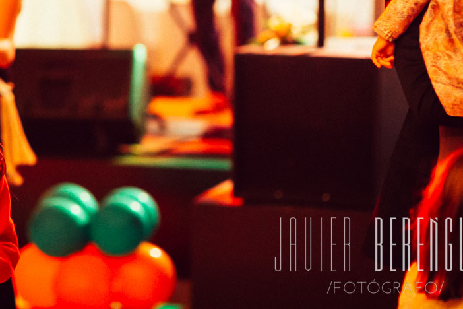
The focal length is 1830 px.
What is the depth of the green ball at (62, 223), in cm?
647.0
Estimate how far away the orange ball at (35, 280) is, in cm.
653.5
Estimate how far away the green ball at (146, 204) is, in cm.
679.3
